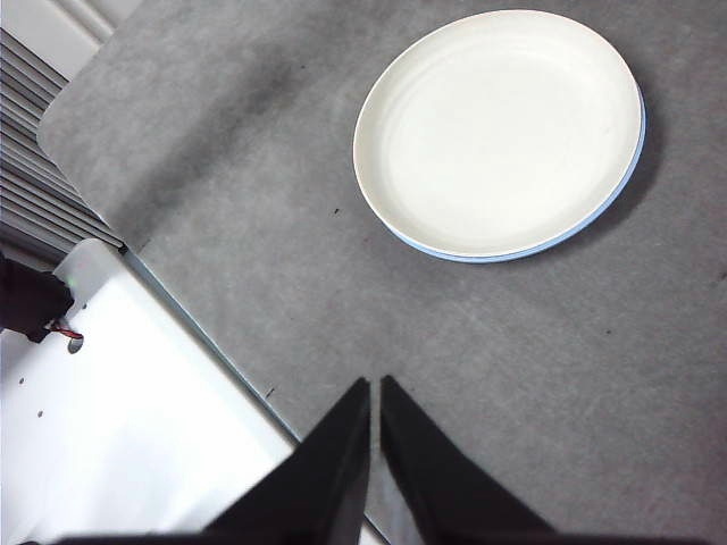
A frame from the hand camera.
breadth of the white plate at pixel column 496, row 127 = 7.8 inches.
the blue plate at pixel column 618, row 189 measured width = 7.9 inches.
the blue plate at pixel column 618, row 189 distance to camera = 12.6 inches.
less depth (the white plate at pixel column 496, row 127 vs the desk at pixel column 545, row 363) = The desk.
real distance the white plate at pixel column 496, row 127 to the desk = 7.2 inches.
